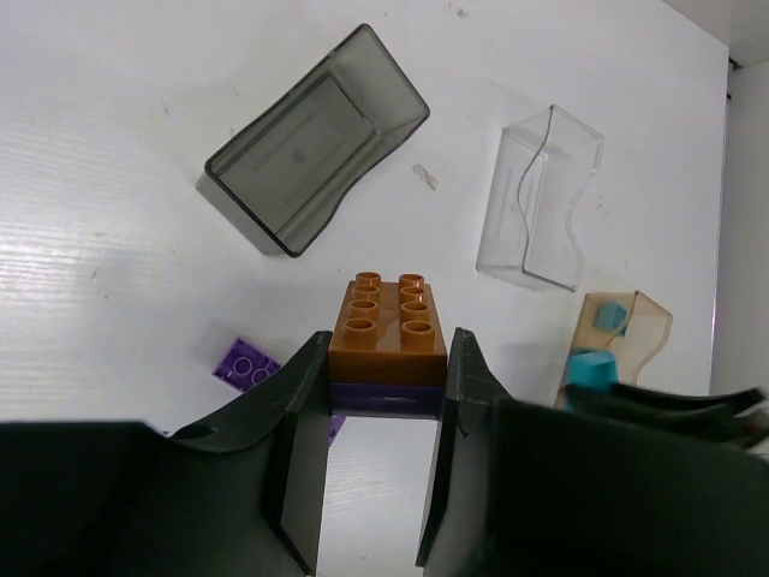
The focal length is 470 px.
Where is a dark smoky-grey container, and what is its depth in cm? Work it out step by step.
Location: (319, 144)
Endpoints: (235, 226), (396, 65)
Size in pixels = √((396 − 235)² + (226 − 65)²) = 228 px
Actual size ≈ 16.7 cm
Distance from the camera = focal length × actual size ÷ size in pixels = 470 × 16.7 ÷ 228 = 34.4 cm
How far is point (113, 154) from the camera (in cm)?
30.7
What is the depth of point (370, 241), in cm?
40.7
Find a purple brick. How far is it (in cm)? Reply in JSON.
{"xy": [387, 399], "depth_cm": 13.2}
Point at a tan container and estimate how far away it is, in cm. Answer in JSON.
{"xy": [644, 315], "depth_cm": 55.4}
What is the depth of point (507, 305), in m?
0.492
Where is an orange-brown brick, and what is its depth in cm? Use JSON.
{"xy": [387, 319], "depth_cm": 15.0}
